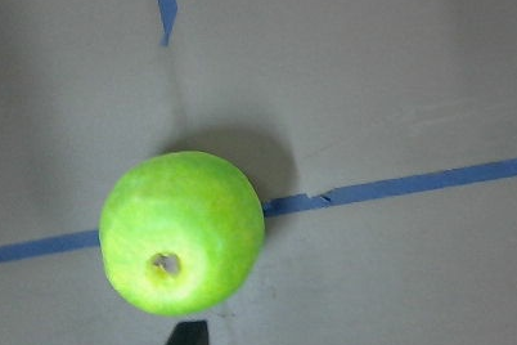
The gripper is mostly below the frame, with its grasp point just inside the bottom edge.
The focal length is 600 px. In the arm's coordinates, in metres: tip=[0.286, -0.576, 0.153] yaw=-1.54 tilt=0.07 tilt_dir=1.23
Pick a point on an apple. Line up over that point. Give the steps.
Apple: at (181, 218)
Where the gripper would land: (386, 193)
Gap right in the image ~ -0.094 m
Gap up in the image ~ 0.002 m
Image right, in the arm's axes = (cos(yaw), sin(yaw)) = (cos(-1.54), sin(-1.54)) = (0.031, -1.000)
Image up, in the arm's axes = (-sin(yaw), cos(yaw)) = (1.000, 0.031)
Move = gap right * image right + gap up * image up = -0.094 * (0.031, -1.000) + 0.002 * (1.000, 0.031) = (-0.001, 0.094) m
New position = tip + move = (0.286, -0.576) + (-0.001, 0.094) = (0.285, -0.482) m
Length of the move = sqrt((-0.001)**2 + 0.094**2) = 0.094 m
Lined up to begin with (within 0.02 m)? 0.094 >= 0.02, so no
